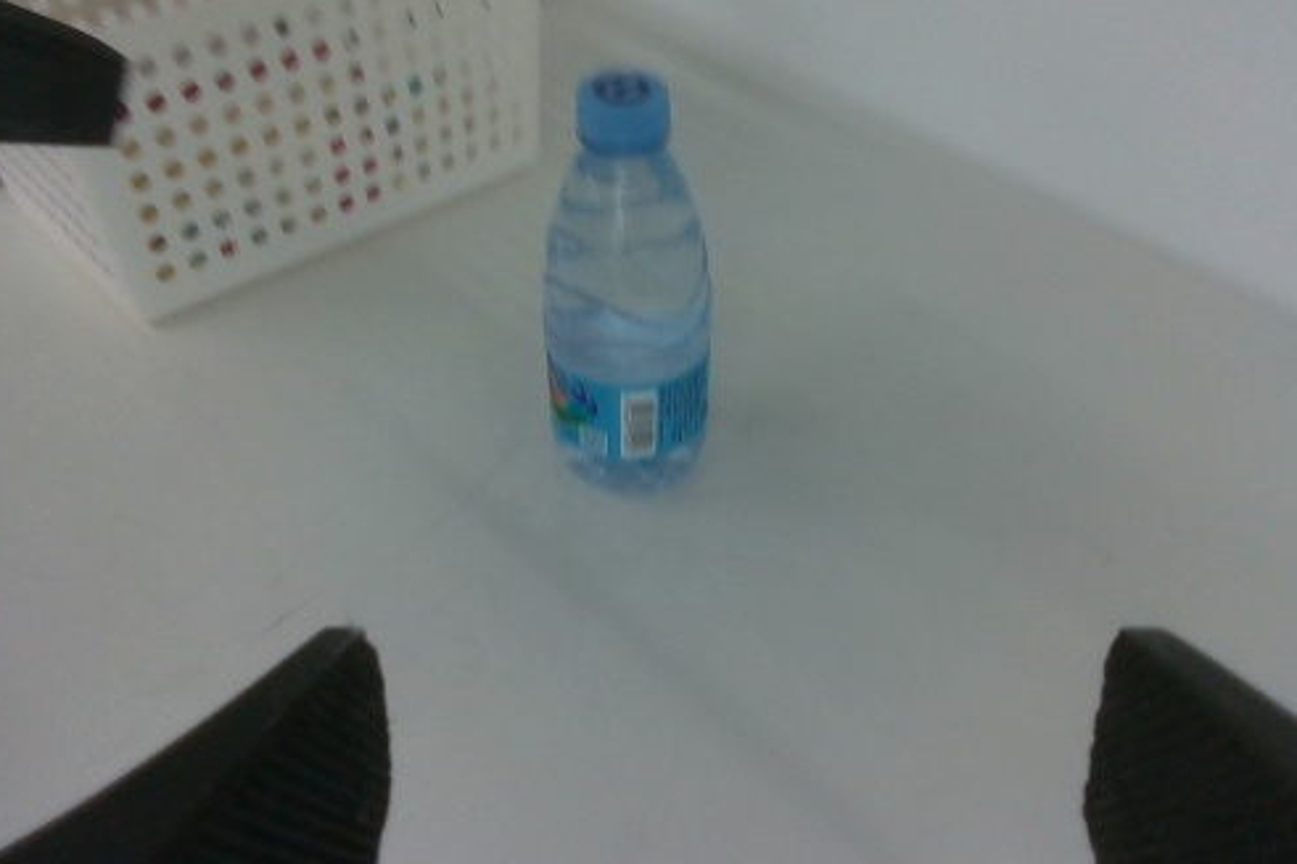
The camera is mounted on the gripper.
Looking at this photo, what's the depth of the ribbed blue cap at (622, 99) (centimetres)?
Depth: 39 cm.
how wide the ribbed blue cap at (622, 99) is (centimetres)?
About 3 cm across.
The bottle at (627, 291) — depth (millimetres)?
Roughly 422 mm.
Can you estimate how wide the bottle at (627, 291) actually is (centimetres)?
About 6 cm.
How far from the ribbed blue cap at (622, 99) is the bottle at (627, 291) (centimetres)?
About 7 cm apart.
